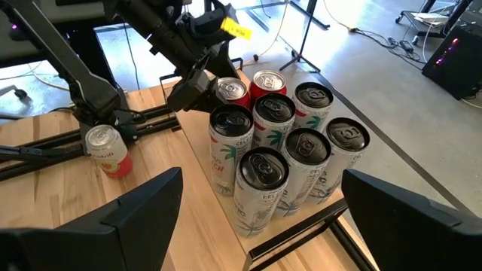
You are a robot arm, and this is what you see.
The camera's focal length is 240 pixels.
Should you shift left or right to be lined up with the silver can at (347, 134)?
right

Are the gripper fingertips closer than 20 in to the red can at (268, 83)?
yes

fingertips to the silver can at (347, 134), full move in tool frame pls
4.5 in right / 1.9 in down / 7.4 in forward

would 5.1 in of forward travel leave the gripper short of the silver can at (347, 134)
yes

